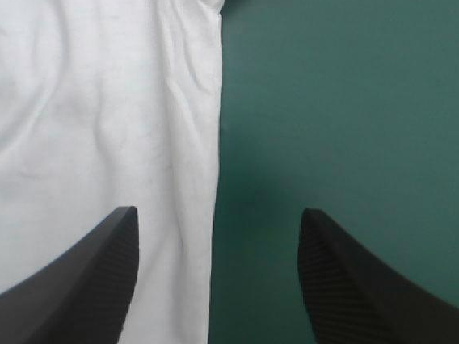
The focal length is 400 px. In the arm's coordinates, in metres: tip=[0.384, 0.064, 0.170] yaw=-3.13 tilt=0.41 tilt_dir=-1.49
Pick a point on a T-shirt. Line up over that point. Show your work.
T-shirt: at (89, 55)
Going straight down, the gripper lands at: (222, 201)
Error right in the picture ~ -0.070 m
Error up in the picture ~ 0.075 m
Picture right, in the arm's axes = (cos(yaw), sin(yaw)) = (cos(-3.13), sin(-3.13)) = (-1.000, -0.012)
Picture up, in the arm's axes = (-sin(yaw), cos(yaw)) = (0.012, -1.000)
Move = error right * picture right + error up * picture up = -0.070 * (-1.000, -0.012) + 0.075 * (0.012, -1.000) = (0.071, -0.074) m
New position = tip + move = (0.384, 0.064) + (0.071, -0.074) = (0.455, -0.010) m
Distance to move = sqrt(0.071**2 + (-0.074)**2) = 0.103 m
Lined up to begin with (within 0.02 m)? 0.103 >= 0.02, so no
